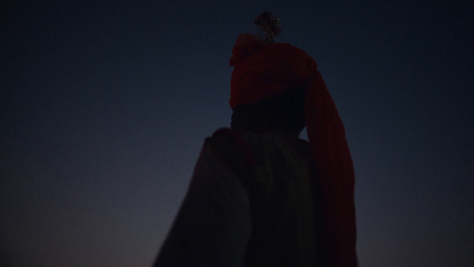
the feather plume ornament - width ... 59 millimetres
distance camera to the feather plume ornament ... 746 millimetres
